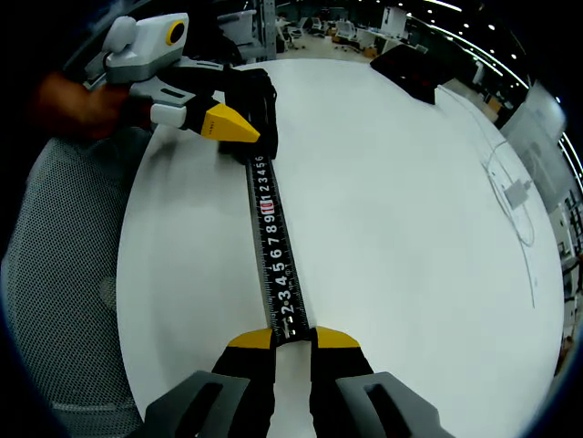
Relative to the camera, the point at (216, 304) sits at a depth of 0.133 meters.
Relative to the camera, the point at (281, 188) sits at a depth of 0.178 meters.
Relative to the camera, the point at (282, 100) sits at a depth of 0.254 meters.
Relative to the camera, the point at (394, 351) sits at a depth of 0.114 meters.
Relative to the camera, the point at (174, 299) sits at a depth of 0.133 meters.
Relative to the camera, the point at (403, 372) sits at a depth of 0.105 meters.
